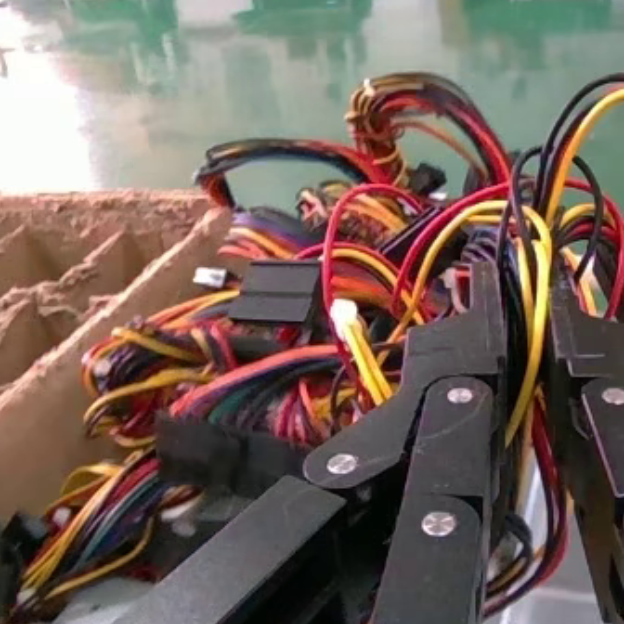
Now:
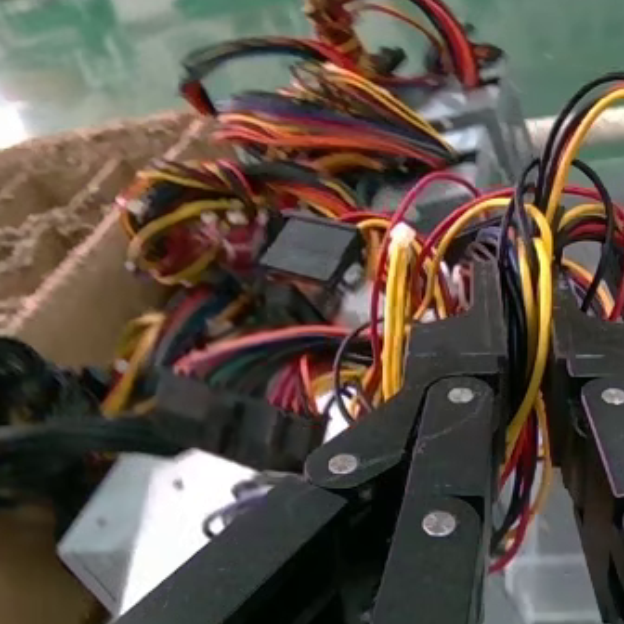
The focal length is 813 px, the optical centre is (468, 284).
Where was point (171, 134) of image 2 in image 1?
[182, 217]
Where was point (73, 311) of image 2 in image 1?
[23, 434]
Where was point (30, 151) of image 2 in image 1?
[33, 205]
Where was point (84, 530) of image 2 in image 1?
out of view
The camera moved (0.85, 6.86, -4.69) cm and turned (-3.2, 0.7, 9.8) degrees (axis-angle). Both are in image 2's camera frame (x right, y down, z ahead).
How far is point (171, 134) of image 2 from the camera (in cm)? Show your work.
Match in image 1: (182, 217)
Lens distortion: small
With the camera's turn undone = (182, 217) rotated by (3.2, -0.7, -9.8) degrees = (158, 222)
Parallax in y = 222 - 134 = 88 px
Pixels from centre = 222 - 284 = -62 px
Depth = (focal length × move down - pixels from centre × move ahead) / parallax = (813 × 6.86 - (-62) × (-4.69)) / 88 = (5577.18 - 290.78) / 88 = 5286.4 / 88 = 60.1 cm
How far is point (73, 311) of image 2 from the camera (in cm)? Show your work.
Match in image 1: (23, 434)
Lens distortion: small
With the camera's turn undone = (23, 434) rotated by (3.2, -0.7, -9.8) degrees = (43, 462)
Parallax in y = 462 - 311 = 151 px
Pixels from centre = 462 - 284 = 178 px
Depth = (focal length × move down - pixels from centre × move ahead) / parallax = (813 × 6.86 - 178 × (-4.69)) / 151 = (5577.18 - (-834.82)) / 151 = 6412 / 151 = 42.5 cm
